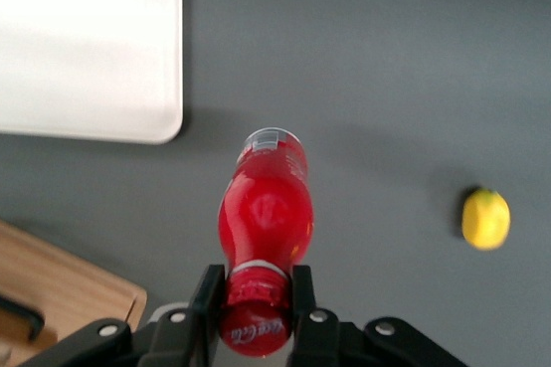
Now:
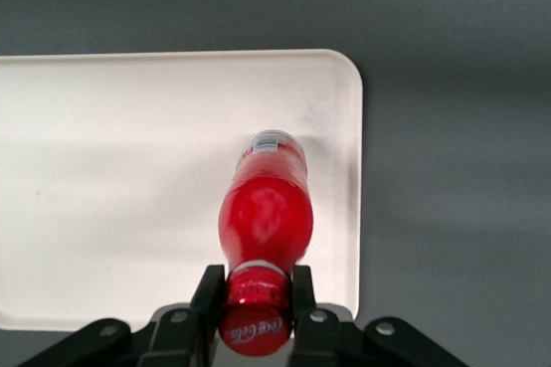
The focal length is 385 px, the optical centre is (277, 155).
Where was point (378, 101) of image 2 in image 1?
out of view
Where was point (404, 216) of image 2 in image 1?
[223, 46]
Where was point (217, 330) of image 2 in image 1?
on the gripper
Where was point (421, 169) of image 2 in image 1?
[238, 4]
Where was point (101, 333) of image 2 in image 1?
on the gripper
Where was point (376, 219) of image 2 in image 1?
[200, 47]
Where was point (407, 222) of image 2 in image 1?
[226, 51]
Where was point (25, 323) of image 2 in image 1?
out of view
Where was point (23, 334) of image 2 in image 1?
out of view
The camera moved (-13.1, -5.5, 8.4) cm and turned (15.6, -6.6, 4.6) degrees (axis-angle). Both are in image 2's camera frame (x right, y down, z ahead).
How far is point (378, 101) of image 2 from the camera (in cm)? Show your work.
In image 1: out of view, so can't triangulate
Depth ~ 34.1 cm
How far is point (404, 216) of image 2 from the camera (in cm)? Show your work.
In image 1: (223, 46)
Lens distortion: small
With the camera's turn undone = (223, 46) rotated by (-15.6, 6.6, -4.6) degrees = (265, 157)
Disparity in x = 265 - 404 = -139 px
Pixels from centre = 265 - 277 = -12 px
Depth = (focal length * move right - pixels from centre * move ahead) / disparity = (385 * (-13.1) - (-12) * 8.4) / (-139) = (-5043.5 - (-100.8)) / (-139) = -4942.7 / (-139) = 35.6 cm
